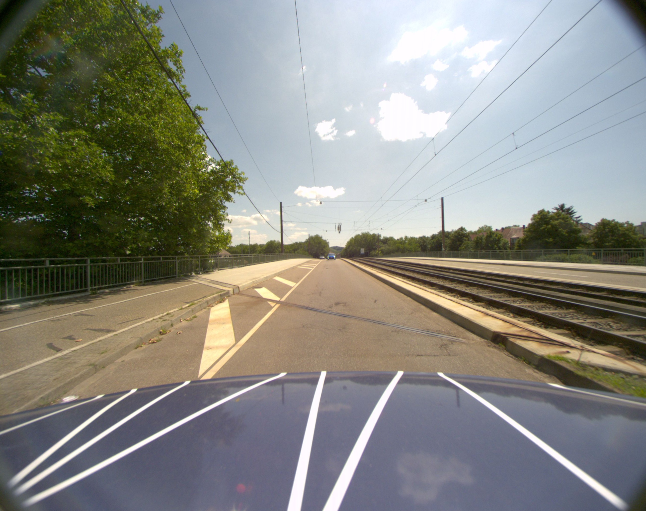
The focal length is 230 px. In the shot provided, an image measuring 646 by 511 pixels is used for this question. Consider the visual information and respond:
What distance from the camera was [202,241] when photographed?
11784 mm

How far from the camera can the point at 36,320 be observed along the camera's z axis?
5405mm

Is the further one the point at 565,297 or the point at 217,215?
the point at 217,215

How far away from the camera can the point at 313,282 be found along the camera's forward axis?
1321 centimetres

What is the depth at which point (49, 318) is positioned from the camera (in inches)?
218

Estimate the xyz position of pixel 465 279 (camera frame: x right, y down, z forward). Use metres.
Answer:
(6.40, 0.96, 10.31)

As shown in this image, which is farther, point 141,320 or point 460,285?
point 460,285

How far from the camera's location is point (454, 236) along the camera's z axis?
262 feet

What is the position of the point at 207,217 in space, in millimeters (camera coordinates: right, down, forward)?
(-7300, -2525, 14164)

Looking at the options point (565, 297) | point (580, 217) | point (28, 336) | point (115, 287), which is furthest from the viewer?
point (580, 217)

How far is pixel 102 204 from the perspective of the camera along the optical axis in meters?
8.92

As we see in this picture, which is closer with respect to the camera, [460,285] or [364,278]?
[460,285]

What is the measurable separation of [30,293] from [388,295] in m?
10.7

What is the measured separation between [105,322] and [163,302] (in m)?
2.00

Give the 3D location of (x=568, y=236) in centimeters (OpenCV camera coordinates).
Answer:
(6213, -545, 5779)

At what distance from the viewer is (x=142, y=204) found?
9823mm

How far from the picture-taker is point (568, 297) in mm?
6041

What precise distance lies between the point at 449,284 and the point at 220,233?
43.4 ft

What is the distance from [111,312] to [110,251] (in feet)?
16.3

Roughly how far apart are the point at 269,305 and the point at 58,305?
6.26m

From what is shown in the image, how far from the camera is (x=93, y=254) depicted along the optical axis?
29.2 feet

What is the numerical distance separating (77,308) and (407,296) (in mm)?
10047

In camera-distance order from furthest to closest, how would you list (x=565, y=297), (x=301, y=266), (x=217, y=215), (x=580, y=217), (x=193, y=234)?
(x=580, y=217), (x=301, y=266), (x=217, y=215), (x=193, y=234), (x=565, y=297)
